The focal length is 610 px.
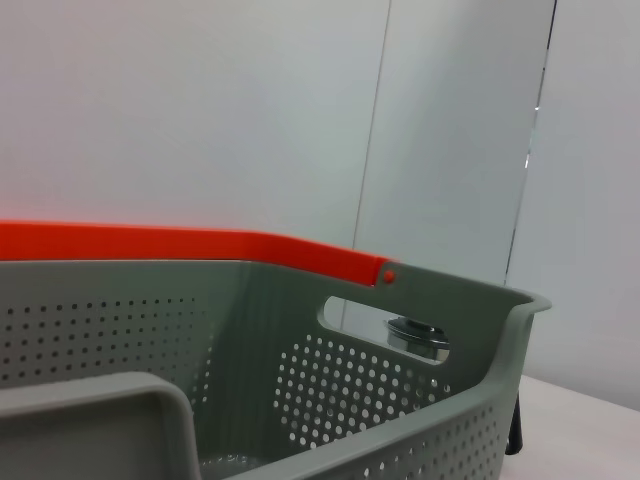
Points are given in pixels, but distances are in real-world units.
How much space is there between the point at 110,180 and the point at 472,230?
0.559 m

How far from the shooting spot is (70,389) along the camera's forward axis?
129 mm

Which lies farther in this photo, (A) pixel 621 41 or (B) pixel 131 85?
(A) pixel 621 41

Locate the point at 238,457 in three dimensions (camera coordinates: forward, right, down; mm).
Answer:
(502, -62, 175)

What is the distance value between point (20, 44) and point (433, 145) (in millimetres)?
480

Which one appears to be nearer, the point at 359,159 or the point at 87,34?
the point at 87,34

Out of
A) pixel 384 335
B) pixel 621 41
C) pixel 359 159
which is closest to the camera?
pixel 359 159

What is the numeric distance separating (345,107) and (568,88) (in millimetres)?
460

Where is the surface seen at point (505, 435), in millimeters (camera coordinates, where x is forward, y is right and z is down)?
(339, 106, 106)

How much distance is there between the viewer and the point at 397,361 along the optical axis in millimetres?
435

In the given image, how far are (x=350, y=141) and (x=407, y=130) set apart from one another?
10.2 cm

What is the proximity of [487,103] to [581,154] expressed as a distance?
183mm

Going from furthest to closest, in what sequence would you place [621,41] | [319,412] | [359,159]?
[621,41] → [359,159] → [319,412]

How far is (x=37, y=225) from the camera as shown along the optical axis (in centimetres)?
37.4

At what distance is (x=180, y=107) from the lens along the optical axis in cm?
44.6

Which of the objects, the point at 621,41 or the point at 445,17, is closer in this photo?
the point at 445,17

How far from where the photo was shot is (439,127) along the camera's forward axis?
72.2 centimetres

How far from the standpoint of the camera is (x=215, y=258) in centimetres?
47.8

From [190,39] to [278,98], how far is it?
3.93 inches

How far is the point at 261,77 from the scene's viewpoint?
498 mm

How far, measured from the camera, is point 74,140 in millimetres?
391

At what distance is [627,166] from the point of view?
33.24 inches

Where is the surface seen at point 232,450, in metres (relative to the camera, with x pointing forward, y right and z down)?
(0.503, -0.067, 0.169)
